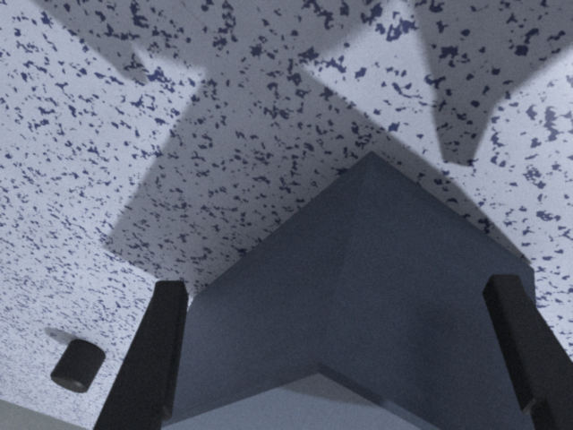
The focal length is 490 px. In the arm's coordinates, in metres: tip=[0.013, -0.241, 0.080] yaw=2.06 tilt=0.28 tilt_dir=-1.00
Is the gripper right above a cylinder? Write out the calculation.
Cylinder: pixel (78, 365)
Going straight down, the gripper lands at: (364, 173)
Offset right in the picture ≈ -0.150 m
Offset up in the picture ≈ -0.181 m
Picture right, in the arm's axes = (cos(yaw), sin(yaw)) = (cos(2.06), sin(2.06)) = (-0.470, 0.883)
Picture up, in the arm's axes = (-sin(yaw), cos(yaw)) = (-0.883, -0.470)
Move = offset right × picture right + offset up × picture up = -0.150 × (-0.470, 0.883) + (-0.181) × (-0.883, -0.470) = (0.230, -0.047) m
New position = tip + move = (0.013, -0.241) + (0.230, -0.047) = (0.243, -0.288) m
Length of the move = √(0.230² + (-0.047)²) = 0.235 m
Lined up (within 0.02 m)? 0.235 ≥ 0.02, so no
